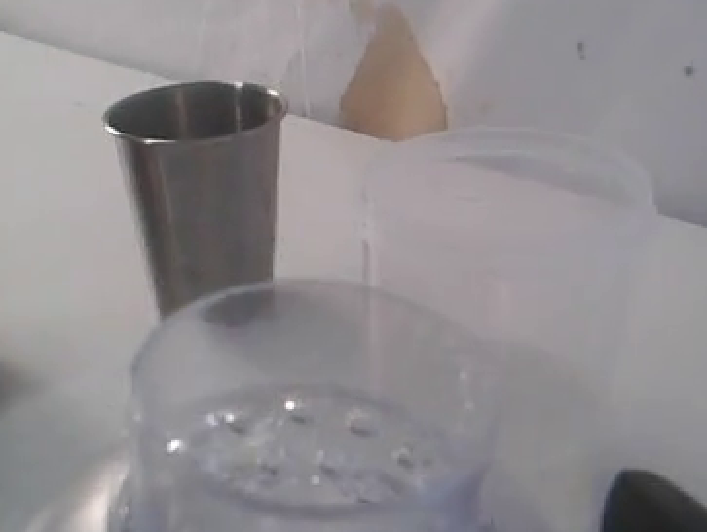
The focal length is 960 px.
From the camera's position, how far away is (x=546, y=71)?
25.34 inches

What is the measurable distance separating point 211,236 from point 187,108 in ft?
0.245

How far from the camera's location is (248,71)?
0.814 meters

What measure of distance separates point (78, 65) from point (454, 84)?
1.386 ft

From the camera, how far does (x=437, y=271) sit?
0.999 ft

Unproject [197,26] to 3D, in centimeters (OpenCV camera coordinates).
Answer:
(-13.4, -20.6, 82.9)

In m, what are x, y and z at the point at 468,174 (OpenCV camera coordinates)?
(0.041, -0.033, 0.351)

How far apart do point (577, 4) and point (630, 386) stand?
0.865ft

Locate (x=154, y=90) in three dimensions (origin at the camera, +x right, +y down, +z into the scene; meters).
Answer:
(-0.098, -0.086, 0.470)

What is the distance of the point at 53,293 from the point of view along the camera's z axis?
54.8 cm

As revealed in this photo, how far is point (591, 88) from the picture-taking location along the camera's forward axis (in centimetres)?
63.0

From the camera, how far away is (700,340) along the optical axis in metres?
0.500

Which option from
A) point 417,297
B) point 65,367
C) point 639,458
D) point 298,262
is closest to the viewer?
point 417,297

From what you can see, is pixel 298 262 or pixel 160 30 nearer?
pixel 298 262

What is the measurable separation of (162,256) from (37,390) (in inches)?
3.65

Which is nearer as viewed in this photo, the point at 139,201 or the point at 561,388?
the point at 561,388

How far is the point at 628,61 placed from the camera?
1.992ft

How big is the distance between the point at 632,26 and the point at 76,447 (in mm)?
406

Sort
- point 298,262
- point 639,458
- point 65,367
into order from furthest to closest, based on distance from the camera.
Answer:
point 298,262 → point 65,367 → point 639,458

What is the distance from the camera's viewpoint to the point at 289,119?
80.3 centimetres

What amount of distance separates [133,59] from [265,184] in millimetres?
506

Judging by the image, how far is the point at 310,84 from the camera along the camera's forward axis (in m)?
0.777

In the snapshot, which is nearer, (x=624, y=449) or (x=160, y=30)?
(x=624, y=449)
